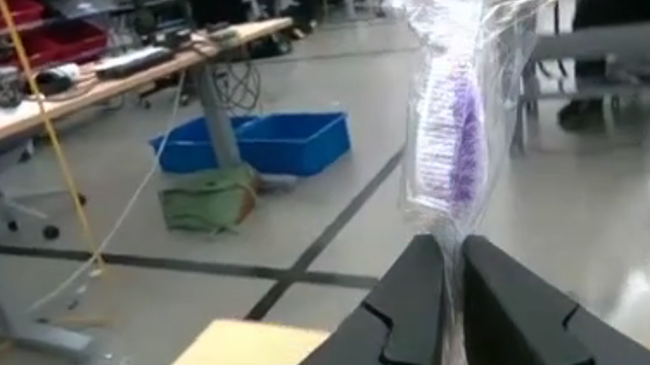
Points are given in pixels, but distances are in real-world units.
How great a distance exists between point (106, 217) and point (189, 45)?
108.3cm

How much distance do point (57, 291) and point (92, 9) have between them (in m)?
2.480

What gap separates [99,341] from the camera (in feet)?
6.453

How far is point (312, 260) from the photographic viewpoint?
6.941ft

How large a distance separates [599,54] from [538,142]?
1.761 ft

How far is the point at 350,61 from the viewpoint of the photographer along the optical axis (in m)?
4.970

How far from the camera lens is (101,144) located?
4.176m

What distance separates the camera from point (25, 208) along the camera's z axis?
2993 millimetres

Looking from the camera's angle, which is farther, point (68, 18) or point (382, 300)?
point (68, 18)

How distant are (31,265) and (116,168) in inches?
41.36

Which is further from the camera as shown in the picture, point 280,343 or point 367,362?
point 280,343

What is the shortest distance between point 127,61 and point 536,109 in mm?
2017

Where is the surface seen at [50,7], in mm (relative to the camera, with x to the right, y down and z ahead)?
(-1888, -1221, 4102)

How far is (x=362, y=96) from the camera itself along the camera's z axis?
3.947 metres

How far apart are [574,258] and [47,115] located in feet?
5.355

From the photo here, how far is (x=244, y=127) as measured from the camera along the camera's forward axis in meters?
3.092

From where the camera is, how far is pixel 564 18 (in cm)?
274.2

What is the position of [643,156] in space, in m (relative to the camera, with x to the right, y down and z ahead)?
(1.341, -0.106, 2.199)

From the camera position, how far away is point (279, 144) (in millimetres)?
2808

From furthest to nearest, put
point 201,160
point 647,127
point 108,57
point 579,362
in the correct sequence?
point 201,160 → point 647,127 → point 108,57 → point 579,362

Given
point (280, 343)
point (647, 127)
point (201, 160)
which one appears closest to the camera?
point (280, 343)

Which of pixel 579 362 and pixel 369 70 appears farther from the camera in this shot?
pixel 369 70

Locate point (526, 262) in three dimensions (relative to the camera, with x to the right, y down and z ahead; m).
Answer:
(0.659, 0.261, 1.773)
